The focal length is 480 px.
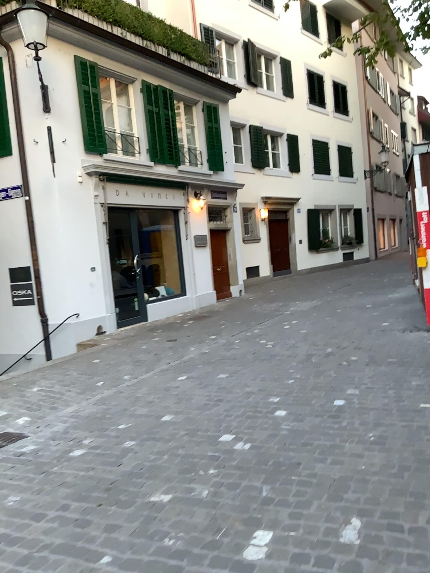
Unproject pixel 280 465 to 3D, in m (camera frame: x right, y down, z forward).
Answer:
(0.41, 1.15, 2.97)

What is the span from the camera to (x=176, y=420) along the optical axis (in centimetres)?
408

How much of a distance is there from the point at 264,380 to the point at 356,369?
36.7 inches

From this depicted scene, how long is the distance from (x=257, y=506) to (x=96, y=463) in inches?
53.2

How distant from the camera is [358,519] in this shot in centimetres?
230

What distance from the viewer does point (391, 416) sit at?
11.7ft

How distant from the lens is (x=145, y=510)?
2.60 m

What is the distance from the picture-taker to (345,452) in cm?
306

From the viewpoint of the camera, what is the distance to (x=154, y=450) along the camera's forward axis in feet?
11.4

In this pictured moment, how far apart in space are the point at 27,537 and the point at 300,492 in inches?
57.5

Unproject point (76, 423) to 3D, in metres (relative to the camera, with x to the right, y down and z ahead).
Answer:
(-1.26, 1.31, 4.36)

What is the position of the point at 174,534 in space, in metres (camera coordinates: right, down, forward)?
(-0.19, 1.25, 2.34)

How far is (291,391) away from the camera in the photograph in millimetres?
4418

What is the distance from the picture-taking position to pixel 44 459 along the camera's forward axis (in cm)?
355

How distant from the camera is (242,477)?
2875 millimetres
